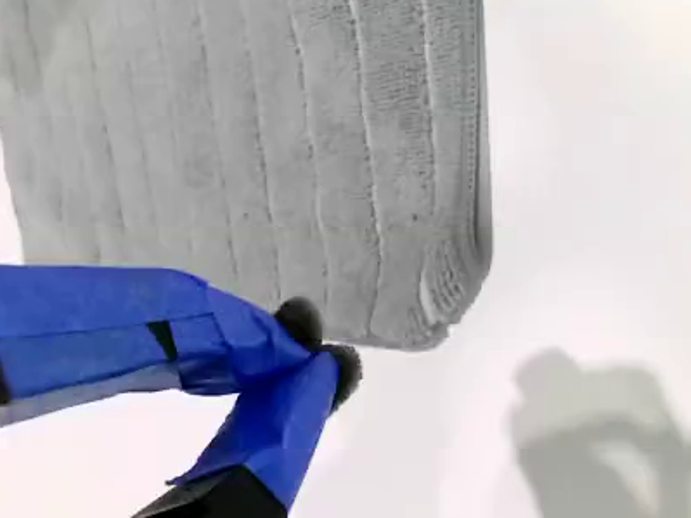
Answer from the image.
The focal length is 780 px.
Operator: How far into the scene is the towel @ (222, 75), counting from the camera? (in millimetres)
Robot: 229 millimetres.
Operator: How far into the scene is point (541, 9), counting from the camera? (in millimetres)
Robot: 173 millimetres.
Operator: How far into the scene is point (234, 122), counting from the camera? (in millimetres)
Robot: 230 millimetres.
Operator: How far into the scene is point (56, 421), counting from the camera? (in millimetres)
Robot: 337 millimetres.
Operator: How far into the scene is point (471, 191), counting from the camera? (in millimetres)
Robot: 189 millimetres.
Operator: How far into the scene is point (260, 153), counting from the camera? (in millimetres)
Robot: 226 millimetres.
